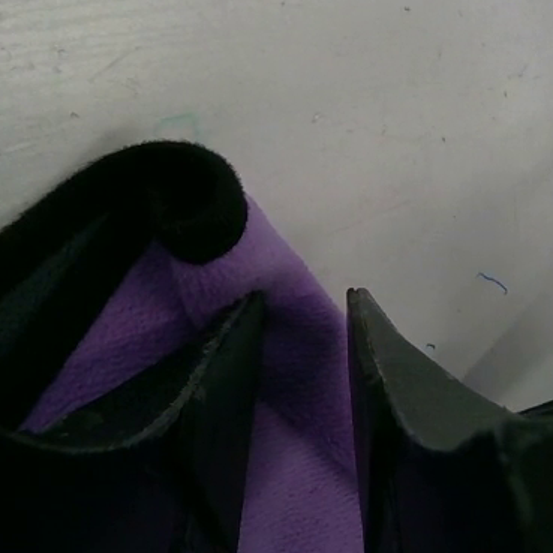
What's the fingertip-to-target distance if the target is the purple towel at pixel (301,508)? about 5.9 centimeters
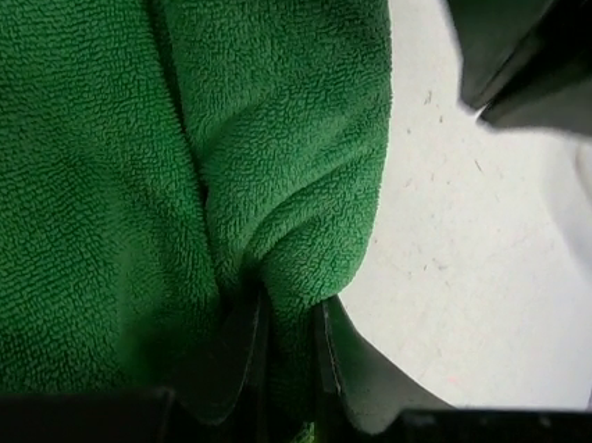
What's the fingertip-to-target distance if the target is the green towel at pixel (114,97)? about 6.8 centimeters
